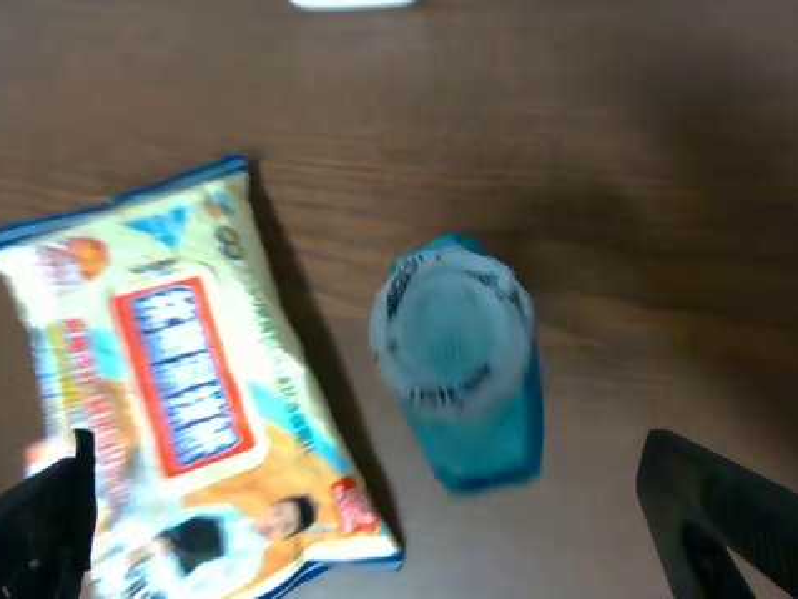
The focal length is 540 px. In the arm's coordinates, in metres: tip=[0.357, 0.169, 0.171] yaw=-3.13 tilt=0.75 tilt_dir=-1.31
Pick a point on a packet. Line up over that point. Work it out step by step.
Packet: pixel (238, 509)
Going straight down, the gripper lands at: (433, 474)
Gap right in the picture ≈ -0.078 m
Gap up in the picture ≈ -0.014 m
Picture right, in the arm's axes = (cos(yaw), sin(yaw)) = (cos(-3.13), sin(-3.13)) = (-1.000, -0.012)
Picture up, in the arm's axes = (-sin(yaw), cos(yaw)) = (0.012, -1.000)
Move = gap right × picture right + gap up × picture up = -0.078 × (-1.000, -0.012) + (-0.014) × (0.012, -1.000) = (0.078, 0.015) m
Goal = tip + move = (0.357, 0.169) + (0.078, 0.015) = (0.435, 0.184) m
Length of the move = √(0.078² + 0.015²) = 0.079 m
Lined up before moving (within 0.02 m)? 0.079 ≥ 0.02, so no
